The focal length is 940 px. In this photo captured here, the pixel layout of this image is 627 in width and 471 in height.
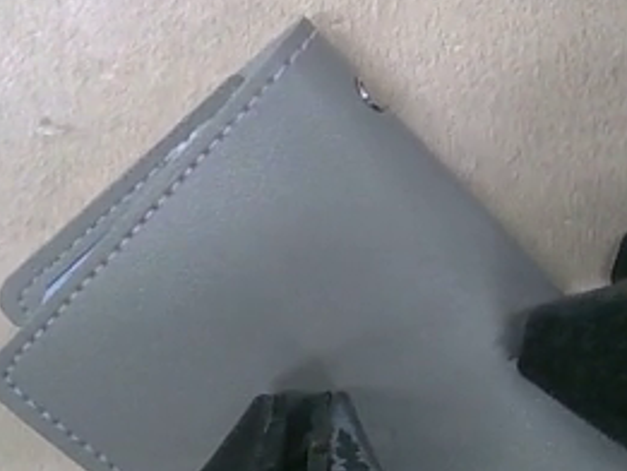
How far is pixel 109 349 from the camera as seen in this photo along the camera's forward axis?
0.163 m

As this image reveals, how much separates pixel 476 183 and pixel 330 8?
0.039 meters

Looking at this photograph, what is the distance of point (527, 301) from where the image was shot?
6.35 inches

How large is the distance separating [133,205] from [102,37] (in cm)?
2.8

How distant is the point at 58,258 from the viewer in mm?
163

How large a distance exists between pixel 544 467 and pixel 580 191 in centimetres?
5.0

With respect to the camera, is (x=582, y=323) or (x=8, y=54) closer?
(x=582, y=323)

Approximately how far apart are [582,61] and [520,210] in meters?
0.027

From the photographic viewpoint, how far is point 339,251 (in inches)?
6.23

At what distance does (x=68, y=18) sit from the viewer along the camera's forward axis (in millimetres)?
155

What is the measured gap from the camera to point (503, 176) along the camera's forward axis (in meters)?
0.162

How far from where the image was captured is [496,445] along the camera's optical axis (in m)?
0.165

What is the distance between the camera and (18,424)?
174 mm

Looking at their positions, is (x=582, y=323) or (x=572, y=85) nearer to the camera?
(x=582, y=323)

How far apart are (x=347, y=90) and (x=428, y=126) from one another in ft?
0.052

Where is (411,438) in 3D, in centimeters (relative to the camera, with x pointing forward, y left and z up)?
(16.5, -1.8, -3.6)

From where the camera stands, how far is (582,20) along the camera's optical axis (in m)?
0.155

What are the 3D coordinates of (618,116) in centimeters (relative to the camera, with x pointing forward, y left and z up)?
(15.9, -5.3, 2.0)

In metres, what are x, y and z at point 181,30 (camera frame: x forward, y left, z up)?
(0.156, 0.022, 0.034)

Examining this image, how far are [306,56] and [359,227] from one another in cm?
2.9
